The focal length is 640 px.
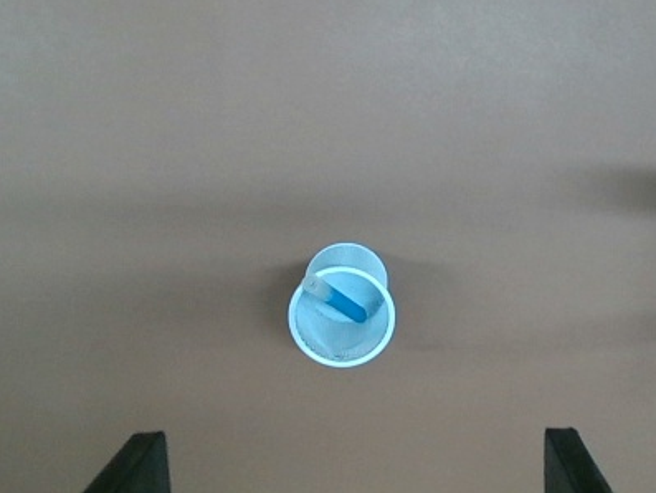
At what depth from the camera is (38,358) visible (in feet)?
2.241

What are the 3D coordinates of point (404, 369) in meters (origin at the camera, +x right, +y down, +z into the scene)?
(0.079, 0.125, 0.658)

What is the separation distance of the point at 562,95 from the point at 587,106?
2.7 centimetres

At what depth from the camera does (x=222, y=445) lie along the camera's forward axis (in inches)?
27.21

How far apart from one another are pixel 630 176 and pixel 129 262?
0.499m

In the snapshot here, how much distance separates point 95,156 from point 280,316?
0.235m

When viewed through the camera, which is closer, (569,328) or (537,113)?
(537,113)

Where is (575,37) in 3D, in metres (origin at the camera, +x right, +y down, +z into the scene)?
(0.233, -0.197, 0.570)

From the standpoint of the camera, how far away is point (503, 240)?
0.620 meters

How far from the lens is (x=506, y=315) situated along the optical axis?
2.088 feet

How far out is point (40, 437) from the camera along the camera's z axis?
27.69 inches

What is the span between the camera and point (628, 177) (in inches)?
23.44

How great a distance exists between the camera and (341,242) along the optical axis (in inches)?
24.90

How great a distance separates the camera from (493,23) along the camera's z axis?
574mm

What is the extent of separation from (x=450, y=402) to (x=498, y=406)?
0.050 m

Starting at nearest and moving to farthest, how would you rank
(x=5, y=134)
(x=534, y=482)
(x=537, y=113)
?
(x=537, y=113), (x=5, y=134), (x=534, y=482)

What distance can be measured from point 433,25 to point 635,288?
330 mm

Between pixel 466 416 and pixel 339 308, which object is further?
pixel 466 416

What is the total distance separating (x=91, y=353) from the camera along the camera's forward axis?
67.8 centimetres

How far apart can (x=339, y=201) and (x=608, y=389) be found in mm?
341

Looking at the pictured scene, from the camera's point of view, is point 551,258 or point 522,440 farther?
point 522,440

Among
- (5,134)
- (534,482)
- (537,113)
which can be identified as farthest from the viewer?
(534,482)

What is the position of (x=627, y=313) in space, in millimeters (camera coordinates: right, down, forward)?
(304, 69, 626)
